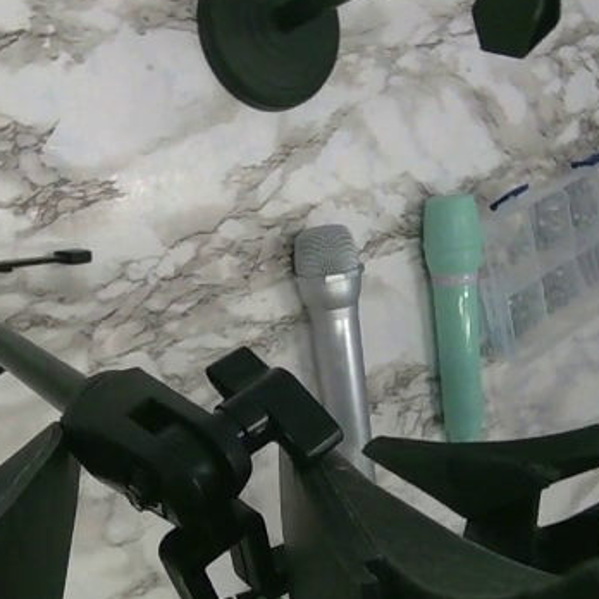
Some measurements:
1. Determine if the green microphone near (450, 226) is positioned left of the end effector. Write 1 for yes and 0 for no.
0
2. In this wrist-cam shot, is the silver microphone near (327, 269) on the left or the right side of the fingers?
right
